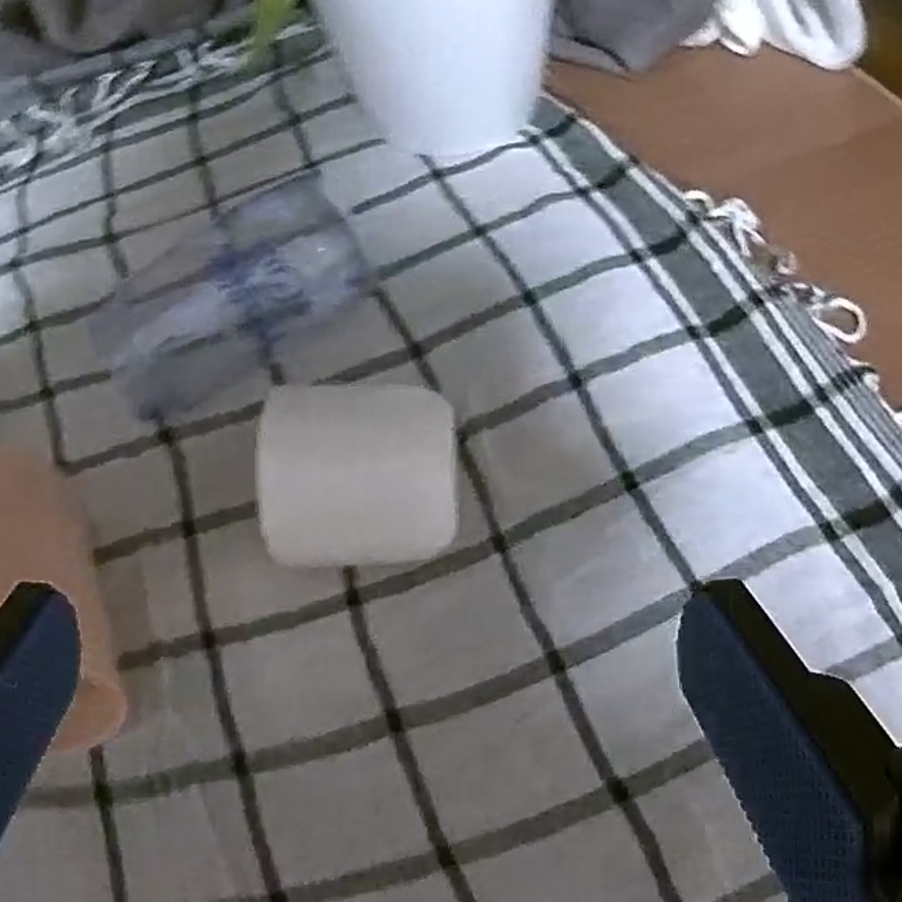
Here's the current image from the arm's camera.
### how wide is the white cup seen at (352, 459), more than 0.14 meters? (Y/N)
N

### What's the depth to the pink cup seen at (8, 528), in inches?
11.5 inches

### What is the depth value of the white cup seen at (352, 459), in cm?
28.3 centimeters

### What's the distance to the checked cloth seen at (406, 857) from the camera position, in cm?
24.6 centimeters

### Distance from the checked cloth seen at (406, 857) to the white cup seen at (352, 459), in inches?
5.4 inches

